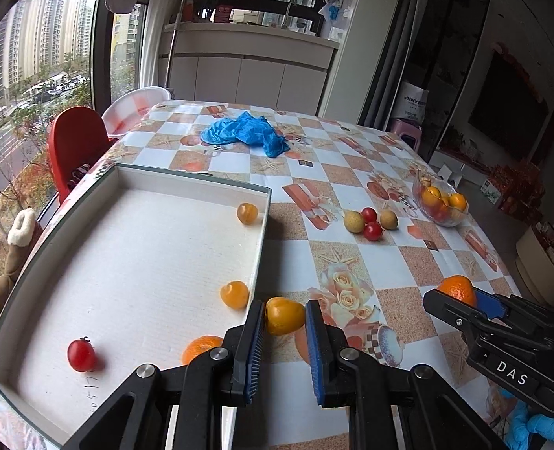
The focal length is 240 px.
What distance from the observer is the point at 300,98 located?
153.2cm

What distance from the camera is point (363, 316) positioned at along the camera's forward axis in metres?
0.21

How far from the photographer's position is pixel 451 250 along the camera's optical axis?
31.8 centimetres

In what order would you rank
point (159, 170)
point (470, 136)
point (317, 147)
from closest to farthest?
point (159, 170) → point (317, 147) → point (470, 136)

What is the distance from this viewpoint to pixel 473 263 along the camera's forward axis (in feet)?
1.01

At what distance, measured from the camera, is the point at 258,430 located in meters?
0.12

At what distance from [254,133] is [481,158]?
10.783 ft

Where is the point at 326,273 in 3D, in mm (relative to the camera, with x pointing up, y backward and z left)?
(-49, -240, -51)

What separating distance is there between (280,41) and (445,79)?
1555 mm

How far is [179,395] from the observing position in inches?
2.40

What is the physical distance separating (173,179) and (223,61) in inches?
57.48

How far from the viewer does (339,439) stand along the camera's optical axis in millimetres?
120

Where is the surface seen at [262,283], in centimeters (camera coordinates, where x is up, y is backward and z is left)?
(-5.4, -21.8, 1.3)

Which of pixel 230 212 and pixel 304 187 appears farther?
pixel 304 187

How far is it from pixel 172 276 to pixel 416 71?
2.28 meters

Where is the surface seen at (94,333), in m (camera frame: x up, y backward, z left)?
(-0.082, -0.139, 0.147)

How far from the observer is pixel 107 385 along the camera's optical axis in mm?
113

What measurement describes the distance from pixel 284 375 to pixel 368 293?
0.403 ft

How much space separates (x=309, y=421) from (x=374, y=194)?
349mm

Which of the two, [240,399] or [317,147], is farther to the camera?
[317,147]

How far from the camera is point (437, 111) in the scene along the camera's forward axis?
1.79 metres

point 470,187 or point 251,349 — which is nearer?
point 251,349

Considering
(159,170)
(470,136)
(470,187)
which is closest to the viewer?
(159,170)
